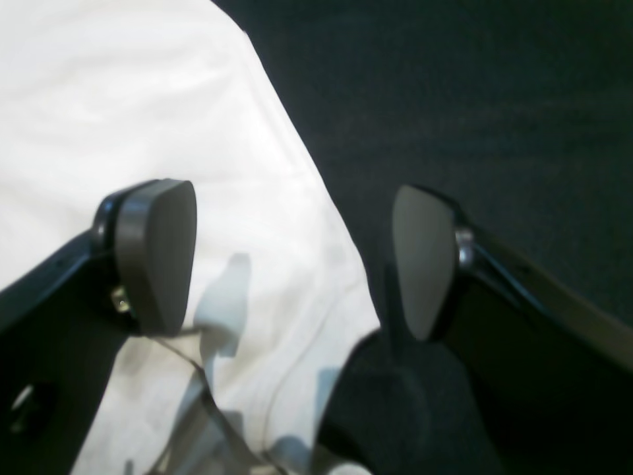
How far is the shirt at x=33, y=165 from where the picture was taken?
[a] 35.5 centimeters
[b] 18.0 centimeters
[b]

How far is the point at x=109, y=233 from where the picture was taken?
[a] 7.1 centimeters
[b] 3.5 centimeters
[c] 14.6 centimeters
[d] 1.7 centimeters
[a]

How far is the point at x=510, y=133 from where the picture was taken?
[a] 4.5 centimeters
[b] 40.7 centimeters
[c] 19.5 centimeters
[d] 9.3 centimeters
[c]

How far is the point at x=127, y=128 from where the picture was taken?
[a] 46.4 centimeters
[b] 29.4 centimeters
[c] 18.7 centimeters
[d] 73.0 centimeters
[c]

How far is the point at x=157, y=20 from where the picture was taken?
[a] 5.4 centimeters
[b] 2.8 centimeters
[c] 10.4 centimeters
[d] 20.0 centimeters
[d]

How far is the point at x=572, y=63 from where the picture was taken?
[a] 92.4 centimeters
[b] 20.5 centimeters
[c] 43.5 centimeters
[b]

